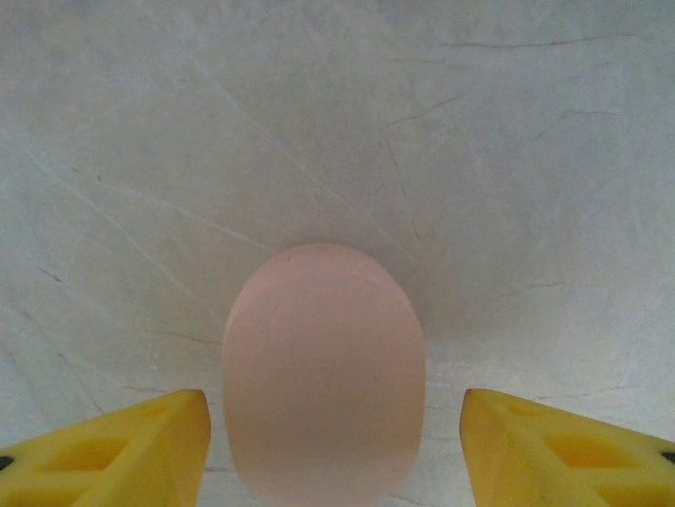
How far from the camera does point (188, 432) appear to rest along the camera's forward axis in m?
0.081

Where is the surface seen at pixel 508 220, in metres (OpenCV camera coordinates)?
(0.042, -0.008, 0.099)

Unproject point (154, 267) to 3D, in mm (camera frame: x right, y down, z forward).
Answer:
(-41, 3, 95)

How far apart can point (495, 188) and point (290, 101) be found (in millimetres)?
50

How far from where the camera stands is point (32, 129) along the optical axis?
0.275ft

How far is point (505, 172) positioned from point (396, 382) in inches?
2.12

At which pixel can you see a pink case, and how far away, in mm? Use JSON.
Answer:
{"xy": [323, 374], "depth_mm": 78}

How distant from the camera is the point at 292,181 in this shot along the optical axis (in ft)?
0.300

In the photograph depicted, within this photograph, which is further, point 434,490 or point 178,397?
point 434,490

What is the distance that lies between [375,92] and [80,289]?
80mm

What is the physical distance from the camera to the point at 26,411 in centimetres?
10.4

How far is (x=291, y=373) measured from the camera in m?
0.078

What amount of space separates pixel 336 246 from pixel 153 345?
0.169 feet

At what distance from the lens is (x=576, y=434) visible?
67 mm

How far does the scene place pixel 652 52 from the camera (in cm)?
8.9

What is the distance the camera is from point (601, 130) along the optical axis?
0.094 m

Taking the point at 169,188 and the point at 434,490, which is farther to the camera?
the point at 434,490

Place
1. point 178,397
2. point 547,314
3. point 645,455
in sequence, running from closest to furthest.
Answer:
point 645,455 < point 178,397 < point 547,314
